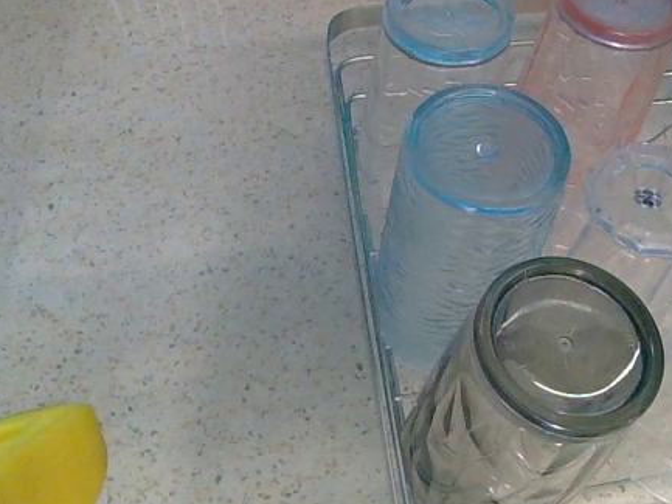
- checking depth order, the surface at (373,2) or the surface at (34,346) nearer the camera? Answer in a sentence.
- The surface at (373,2) and the surface at (34,346) differ in depth, and the closer of them is the surface at (34,346).
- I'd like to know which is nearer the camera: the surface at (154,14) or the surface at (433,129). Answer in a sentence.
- Between the surface at (154,14) and the surface at (433,129), the one closer to the camera is the surface at (433,129).
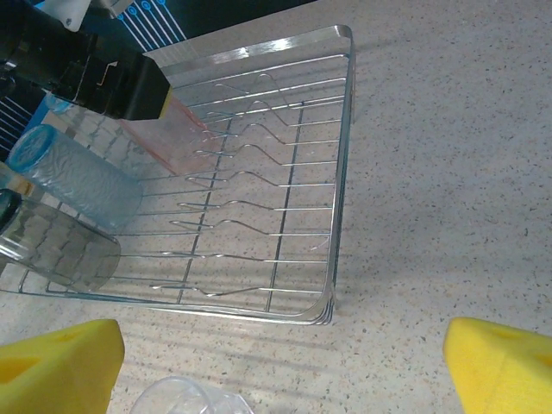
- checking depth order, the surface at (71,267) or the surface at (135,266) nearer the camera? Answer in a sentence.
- The surface at (71,267) and the surface at (135,266) differ in depth, and the closer of them is the surface at (71,267).
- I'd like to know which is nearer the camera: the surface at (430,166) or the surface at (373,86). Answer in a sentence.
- Between the surface at (430,166) and the surface at (373,86), the one closer to the camera is the surface at (430,166).
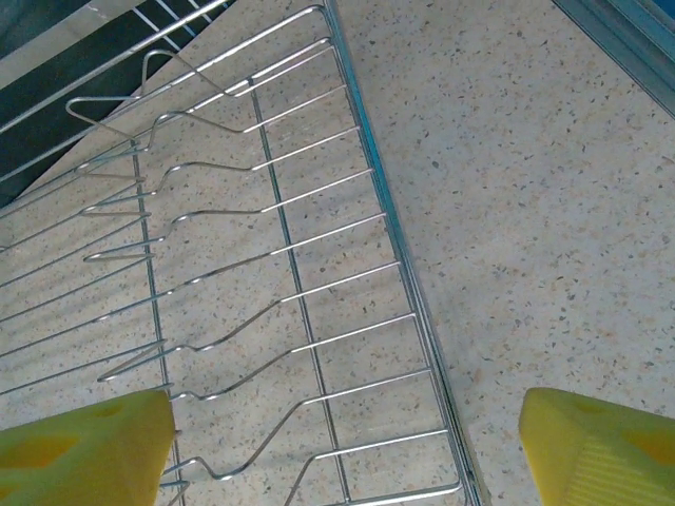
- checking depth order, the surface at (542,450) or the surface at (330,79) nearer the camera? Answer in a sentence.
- The surface at (542,450) and the surface at (330,79) differ in depth, and the closer of them is the surface at (542,450).
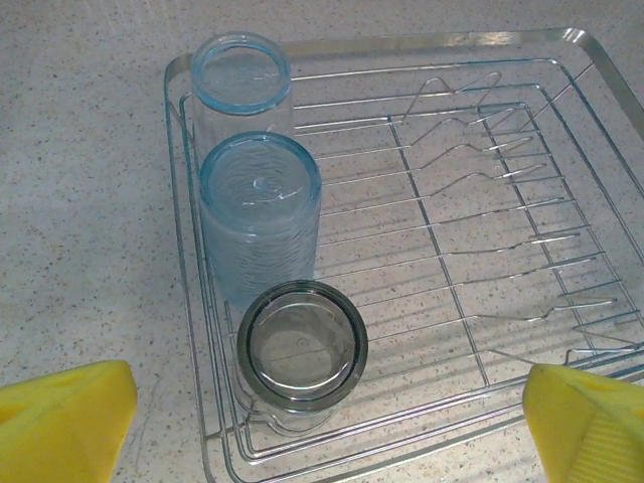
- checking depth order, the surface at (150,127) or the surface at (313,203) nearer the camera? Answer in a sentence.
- The surface at (150,127) and the surface at (313,203) differ in depth, and the closer of them is the surface at (313,203).
